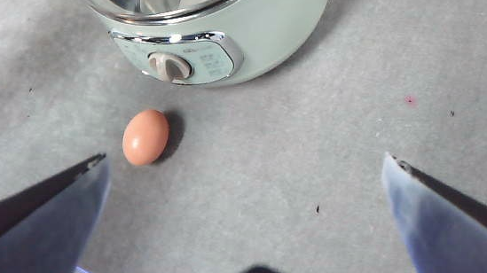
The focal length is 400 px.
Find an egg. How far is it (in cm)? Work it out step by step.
Pixel: (146, 136)
Edges: (142, 165), (150, 109)
Apparent size = sqrt((150 - 142)^2 + (165 - 109)^2) = 57 px
Actual size: about 5.7 cm
Distance from the camera = focal length * actual size / apparent size = 400 * 5.7 / 57 = 40.0 cm
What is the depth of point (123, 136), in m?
0.441
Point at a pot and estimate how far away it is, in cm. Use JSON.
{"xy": [275, 9], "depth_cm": 33.9}
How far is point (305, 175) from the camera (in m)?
0.370
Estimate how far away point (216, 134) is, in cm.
41.3
